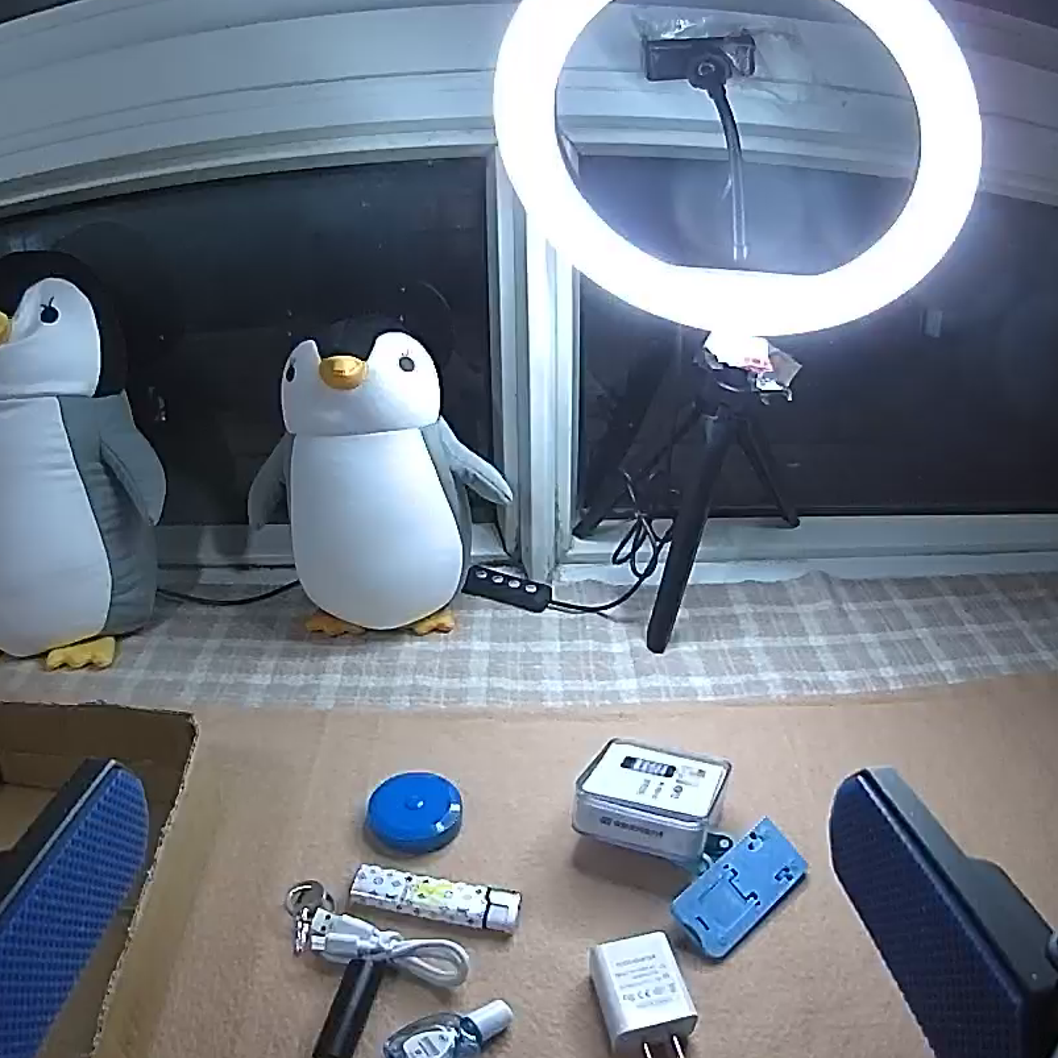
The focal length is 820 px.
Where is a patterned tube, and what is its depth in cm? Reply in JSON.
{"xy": [436, 895], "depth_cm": 36.0}
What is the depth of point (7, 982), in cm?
6.7
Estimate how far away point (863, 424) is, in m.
0.615
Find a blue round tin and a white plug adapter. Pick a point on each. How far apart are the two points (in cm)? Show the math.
Blue round tin: pixel (417, 809), depth ~ 40.6 cm
White plug adapter: pixel (643, 1000), depth ~ 29.1 cm
Difference across the image ~ 11.2 cm
Depth difference = 40.6 - 29.1 = 11.5 cm
Distance = sqrt(difference across the image**2 + depth difference**2) = sqrt(11.2**2 + 11.5**2) = 16.1 cm
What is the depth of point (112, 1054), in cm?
24.1
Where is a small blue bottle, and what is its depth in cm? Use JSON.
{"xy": [439, 1046], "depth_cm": 28.1}
